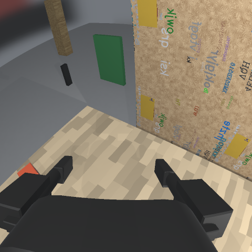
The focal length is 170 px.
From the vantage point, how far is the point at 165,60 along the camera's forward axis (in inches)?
18.82

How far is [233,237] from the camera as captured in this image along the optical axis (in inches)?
7.28

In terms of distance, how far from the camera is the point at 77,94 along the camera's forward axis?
202.2 centimetres

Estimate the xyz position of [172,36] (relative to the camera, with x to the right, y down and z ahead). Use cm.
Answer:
(13.5, -24.8, 41.0)

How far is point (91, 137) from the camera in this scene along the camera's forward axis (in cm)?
33.8

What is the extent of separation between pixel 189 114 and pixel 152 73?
0.189 m

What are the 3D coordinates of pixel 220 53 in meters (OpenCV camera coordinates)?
(0.250, -0.186, 0.364)

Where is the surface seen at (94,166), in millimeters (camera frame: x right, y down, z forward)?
(-55, 72, 292)

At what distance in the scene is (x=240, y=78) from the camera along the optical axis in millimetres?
370

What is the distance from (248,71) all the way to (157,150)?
325mm

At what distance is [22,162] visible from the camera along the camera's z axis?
1.347 meters

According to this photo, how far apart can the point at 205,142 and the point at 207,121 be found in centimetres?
10.3

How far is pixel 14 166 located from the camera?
1.317 m

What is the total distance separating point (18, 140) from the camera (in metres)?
1.537

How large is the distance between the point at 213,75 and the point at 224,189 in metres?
0.313

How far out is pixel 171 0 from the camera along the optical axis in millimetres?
338

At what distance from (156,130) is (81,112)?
409mm
